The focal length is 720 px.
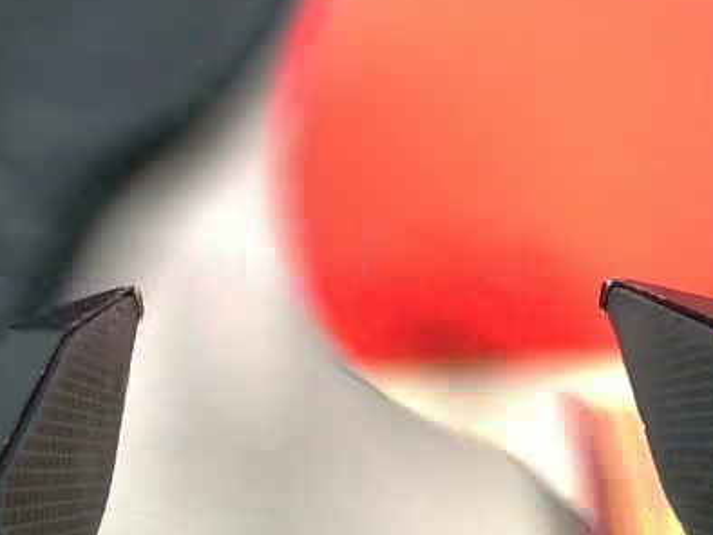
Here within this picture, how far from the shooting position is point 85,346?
7.9 cm

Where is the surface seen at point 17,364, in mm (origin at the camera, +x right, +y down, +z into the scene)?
(-35, 10, 71)

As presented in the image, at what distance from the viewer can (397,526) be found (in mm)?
162

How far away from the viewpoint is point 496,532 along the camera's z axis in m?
0.161

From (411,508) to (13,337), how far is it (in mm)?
110

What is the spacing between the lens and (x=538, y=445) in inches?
6.48

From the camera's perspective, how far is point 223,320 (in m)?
0.176

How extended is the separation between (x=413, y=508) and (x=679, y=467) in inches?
3.26

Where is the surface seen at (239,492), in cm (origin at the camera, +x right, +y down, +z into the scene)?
(-2.7, 5.2, 16.4)

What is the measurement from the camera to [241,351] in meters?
0.174

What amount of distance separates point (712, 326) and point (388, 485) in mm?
98

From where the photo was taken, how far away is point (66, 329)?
7.7cm

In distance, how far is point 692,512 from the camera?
0.087m

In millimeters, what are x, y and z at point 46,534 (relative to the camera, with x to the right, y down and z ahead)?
(-30, 26, 67)

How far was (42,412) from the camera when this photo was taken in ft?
0.219
